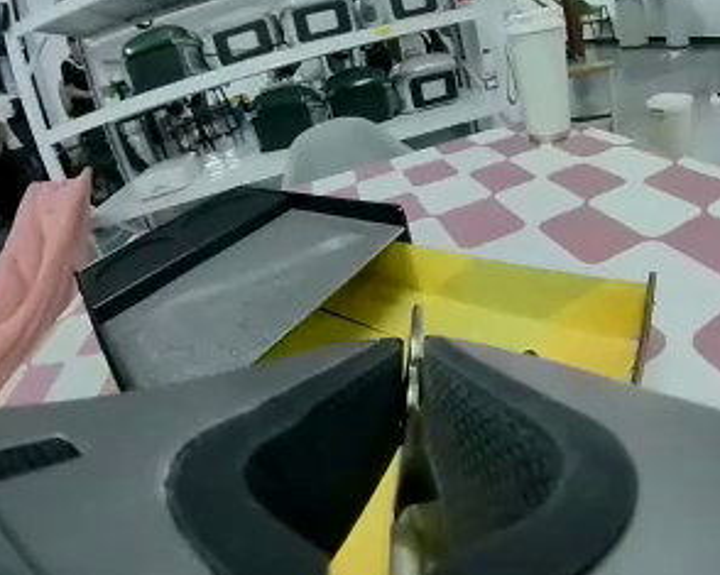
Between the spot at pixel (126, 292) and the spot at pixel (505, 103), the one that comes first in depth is the spot at pixel (126, 292).
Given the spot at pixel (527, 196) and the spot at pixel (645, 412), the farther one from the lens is the spot at pixel (527, 196).
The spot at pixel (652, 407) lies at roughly 2.9 inches from the camera.
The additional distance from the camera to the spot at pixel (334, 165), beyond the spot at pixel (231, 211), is 22.9 inches.
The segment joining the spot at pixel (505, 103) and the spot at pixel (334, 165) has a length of 38.1 inches.
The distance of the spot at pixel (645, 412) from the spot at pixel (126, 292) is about 12.6 inches.
